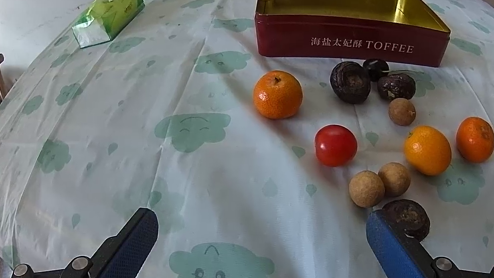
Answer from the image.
Input: Which is nearer to the camera, would you say: the green tissue pack or the red tomato?
Output: red tomato
Input: 2 centimetres of clearance, enough for the red tomato? Return a boolean.
Output: False
Input: need distance the red tomato at (335, 142) to the green tissue pack at (118, 3)
(Unit: cm) Number only.
Output: 45
